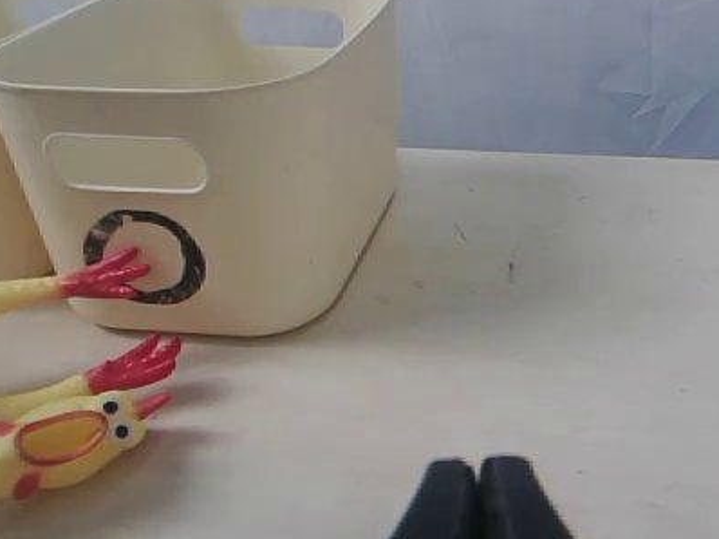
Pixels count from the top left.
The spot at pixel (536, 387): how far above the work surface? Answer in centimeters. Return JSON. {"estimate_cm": 0.0}
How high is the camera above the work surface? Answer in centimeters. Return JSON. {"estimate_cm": 27.0}
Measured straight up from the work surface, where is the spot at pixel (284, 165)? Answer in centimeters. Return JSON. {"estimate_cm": 10.1}
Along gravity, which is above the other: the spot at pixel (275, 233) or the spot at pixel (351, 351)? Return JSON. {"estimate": "spot at pixel (275, 233)"}
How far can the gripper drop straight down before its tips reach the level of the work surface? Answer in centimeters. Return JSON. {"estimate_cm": 18.1}
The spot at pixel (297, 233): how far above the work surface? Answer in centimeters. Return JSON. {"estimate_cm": 6.1}
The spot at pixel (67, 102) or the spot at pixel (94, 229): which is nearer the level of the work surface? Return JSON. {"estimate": "spot at pixel (94, 229)"}
